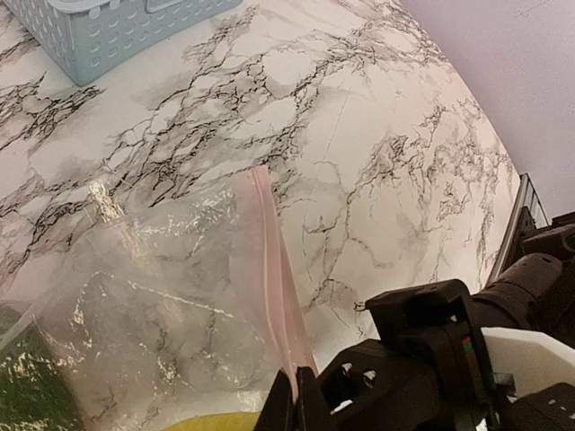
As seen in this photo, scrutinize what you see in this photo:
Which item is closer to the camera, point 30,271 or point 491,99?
point 30,271

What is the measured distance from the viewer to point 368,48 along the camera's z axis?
1.127ft

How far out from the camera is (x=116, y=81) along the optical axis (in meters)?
0.188

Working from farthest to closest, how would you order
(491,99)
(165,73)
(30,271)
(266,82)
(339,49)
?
(491,99)
(339,49)
(266,82)
(165,73)
(30,271)

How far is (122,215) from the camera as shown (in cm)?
17.2

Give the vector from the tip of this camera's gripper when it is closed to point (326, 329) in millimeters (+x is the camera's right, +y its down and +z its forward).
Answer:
(24, 27, 122)

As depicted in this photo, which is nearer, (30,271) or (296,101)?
(30,271)

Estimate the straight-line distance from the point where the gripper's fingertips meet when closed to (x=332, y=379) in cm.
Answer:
4.3

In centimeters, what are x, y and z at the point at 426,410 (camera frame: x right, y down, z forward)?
(4.5, 6.4, 8.2)

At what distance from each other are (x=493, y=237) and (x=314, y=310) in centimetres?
31.1

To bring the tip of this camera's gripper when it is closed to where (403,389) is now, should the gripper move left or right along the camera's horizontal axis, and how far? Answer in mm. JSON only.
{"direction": "right", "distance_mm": 35}

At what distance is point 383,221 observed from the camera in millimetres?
268

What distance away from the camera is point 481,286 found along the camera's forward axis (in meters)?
0.322

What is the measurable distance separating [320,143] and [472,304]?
0.638 feet

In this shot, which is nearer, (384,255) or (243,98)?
(243,98)

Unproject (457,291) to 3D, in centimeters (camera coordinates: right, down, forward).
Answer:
(5.9, 2.5, 9.7)

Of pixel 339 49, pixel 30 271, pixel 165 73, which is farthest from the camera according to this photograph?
pixel 339 49

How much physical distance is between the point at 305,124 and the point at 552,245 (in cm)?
21.9

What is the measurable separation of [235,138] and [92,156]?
0.350ft

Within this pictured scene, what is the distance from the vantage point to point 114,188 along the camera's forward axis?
173mm

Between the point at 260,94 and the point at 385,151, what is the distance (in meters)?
0.139

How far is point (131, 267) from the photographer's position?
166 millimetres

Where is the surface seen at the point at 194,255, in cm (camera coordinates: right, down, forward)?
(-6.3, 2.2, 18.6)

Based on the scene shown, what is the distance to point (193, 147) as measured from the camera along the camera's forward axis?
206mm

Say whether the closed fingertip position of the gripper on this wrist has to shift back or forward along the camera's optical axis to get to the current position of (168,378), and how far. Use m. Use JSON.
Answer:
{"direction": "forward", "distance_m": 0.065}

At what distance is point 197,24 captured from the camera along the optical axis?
0.235 meters

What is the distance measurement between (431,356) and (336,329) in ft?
0.447
